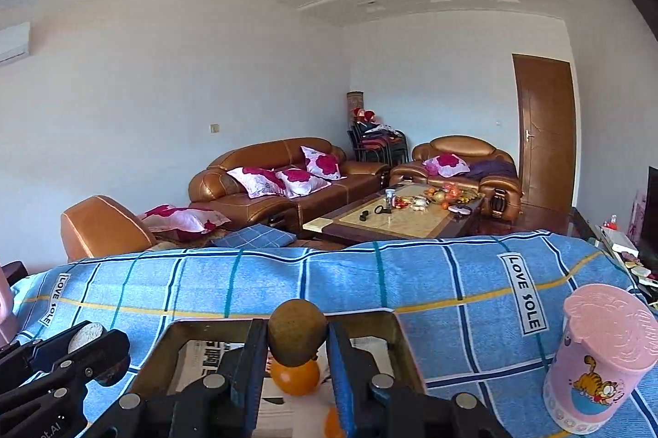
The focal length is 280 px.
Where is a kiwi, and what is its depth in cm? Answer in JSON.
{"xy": [297, 326], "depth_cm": 11.2}
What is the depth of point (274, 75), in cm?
286.9
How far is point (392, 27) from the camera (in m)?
3.030
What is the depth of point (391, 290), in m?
0.261
